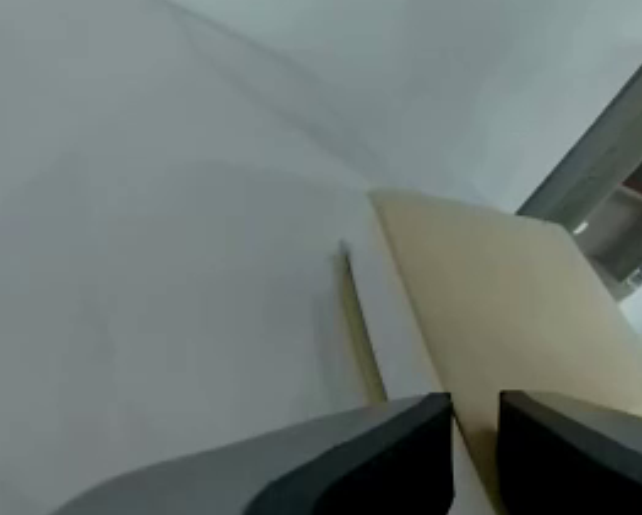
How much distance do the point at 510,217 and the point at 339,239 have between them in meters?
0.09

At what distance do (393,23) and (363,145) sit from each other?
0.23 metres

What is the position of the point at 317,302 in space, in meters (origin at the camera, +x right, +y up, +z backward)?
(-0.002, -0.020, -0.173)

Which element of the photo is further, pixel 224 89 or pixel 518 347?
pixel 224 89

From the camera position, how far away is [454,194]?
0.911 feet

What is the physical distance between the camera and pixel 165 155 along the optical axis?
197mm

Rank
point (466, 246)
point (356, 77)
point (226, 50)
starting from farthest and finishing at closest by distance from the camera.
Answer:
point (356, 77)
point (226, 50)
point (466, 246)

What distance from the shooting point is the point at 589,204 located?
0.58 metres

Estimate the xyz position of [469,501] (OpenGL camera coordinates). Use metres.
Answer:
(0.040, -0.079, -0.102)

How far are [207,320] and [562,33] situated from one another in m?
0.58

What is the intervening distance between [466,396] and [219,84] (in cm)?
24.7

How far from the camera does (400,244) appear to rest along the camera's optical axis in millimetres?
141

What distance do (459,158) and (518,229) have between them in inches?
18.31

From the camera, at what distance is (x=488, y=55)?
43.5cm

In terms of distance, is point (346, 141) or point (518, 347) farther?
point (346, 141)

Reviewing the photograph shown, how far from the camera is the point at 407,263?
136 mm

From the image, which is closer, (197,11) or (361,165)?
(361,165)

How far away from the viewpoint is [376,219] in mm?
151

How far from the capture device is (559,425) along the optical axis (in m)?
0.07

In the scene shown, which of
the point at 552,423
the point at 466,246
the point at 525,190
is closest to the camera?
the point at 552,423

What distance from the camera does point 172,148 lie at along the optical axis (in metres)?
0.20

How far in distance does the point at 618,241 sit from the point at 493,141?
81.3cm

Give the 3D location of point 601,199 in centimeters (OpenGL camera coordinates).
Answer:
(51.7, 10.3, -55.1)
